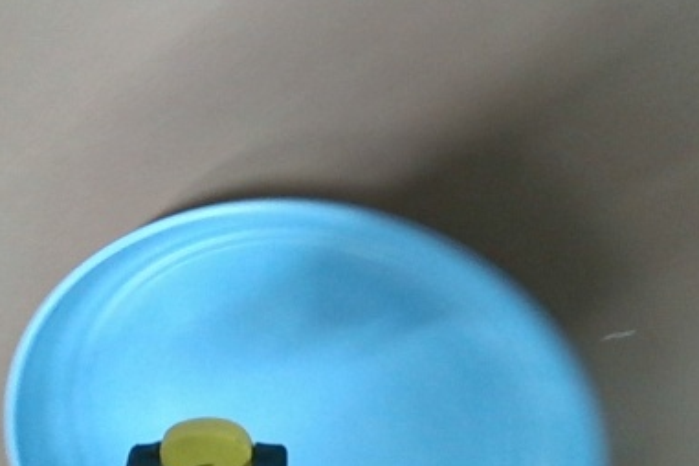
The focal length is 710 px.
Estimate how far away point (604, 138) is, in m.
0.202
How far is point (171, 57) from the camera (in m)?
0.215
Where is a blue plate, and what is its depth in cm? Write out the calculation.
Location: (338, 329)
Endpoints: (23, 339), (601, 430)
Size in pixels = √((601 − 23)² + (430 − 339)²) = 585 px
Physical size ≈ 18.1 cm
Depth = focal length × physical size ÷ size in pixels = 710 × 18.1 ÷ 585 = 22.0 cm
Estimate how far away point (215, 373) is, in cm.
24.4
